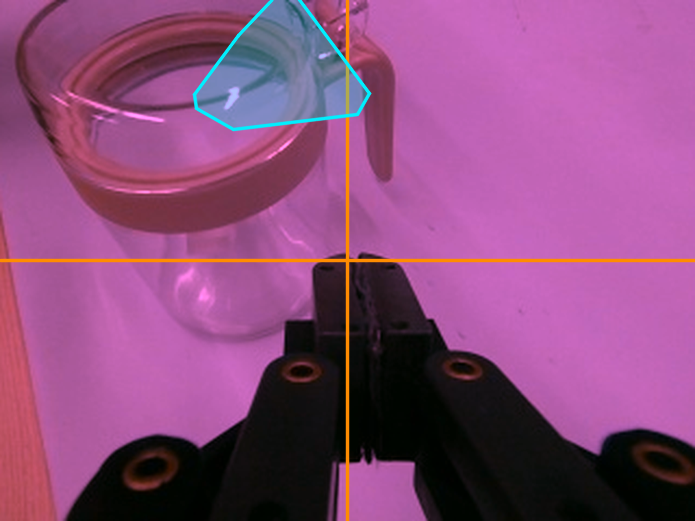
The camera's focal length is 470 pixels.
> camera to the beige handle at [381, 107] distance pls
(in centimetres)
approximately 17.1 cm
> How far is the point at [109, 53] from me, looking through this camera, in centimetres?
approximately 13.8 cm
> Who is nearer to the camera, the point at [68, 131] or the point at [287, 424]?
the point at [287, 424]
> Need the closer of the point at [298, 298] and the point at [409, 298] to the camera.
the point at [409, 298]
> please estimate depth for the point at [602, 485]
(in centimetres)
approximately 5.1 cm
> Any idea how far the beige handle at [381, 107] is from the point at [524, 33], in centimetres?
approximately 18.2 cm
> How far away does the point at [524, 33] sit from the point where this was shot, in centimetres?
approximately 29.9 cm
